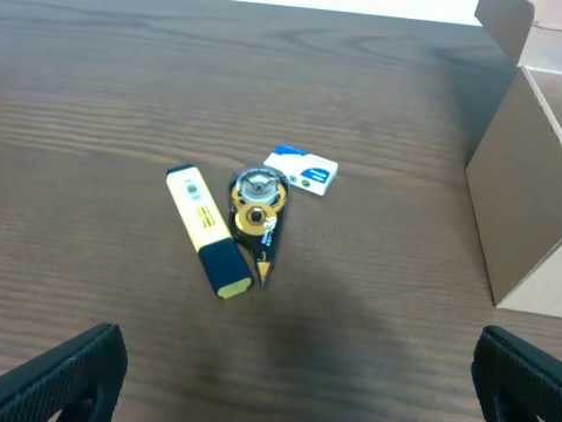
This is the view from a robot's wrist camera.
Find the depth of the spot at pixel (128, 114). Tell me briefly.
36.1 cm.
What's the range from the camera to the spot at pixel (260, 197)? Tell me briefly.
Maybe 28.0 cm.
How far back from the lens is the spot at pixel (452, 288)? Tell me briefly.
Estimated at 25.0 cm.
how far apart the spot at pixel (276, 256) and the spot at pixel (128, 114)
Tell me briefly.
They're about 21.0 cm apart.
